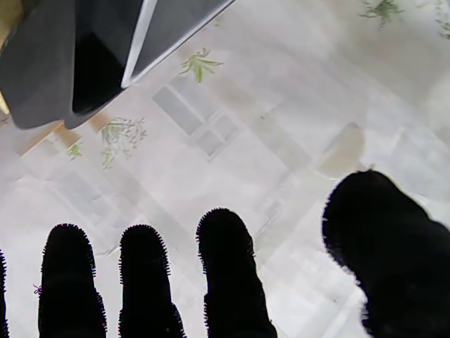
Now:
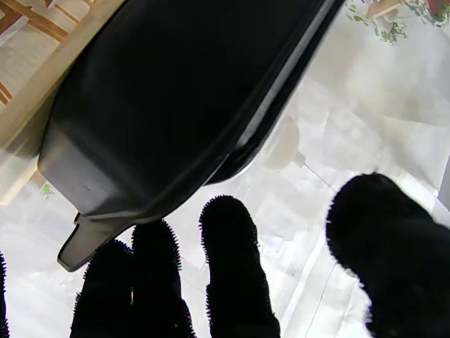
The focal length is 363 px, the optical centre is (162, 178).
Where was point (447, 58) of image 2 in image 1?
out of view
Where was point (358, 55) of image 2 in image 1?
[447, 75]
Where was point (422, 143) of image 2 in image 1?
out of view
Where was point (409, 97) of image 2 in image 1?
out of view
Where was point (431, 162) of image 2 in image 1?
out of view
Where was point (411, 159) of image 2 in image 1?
out of view
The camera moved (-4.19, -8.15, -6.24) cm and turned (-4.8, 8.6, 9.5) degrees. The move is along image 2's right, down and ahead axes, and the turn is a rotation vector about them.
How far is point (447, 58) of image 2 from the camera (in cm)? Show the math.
Same point in image 1: out of view, so can't triangulate
Estimated depth ≈ 111.4 cm
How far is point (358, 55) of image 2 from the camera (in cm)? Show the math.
Same point in image 1: (447, 75)
Lens distortion: small
Without the rotation = (447, 75) rotated by (4.8, -8.6, -9.5) degrees = (354, 14)
Disparity in y = 14 - 55 = -41 px
Pixels from centre = 14 - 178 = -164 px
Depth = (focal length · move down - pixels from centre · move ahead) / disparity = (363 · (-8.15) - (-164) · (-6.24)) / (-41) = (-2958.45 - 1023.36) / (-41) = -3981.81 / (-41) = 97.1 cm
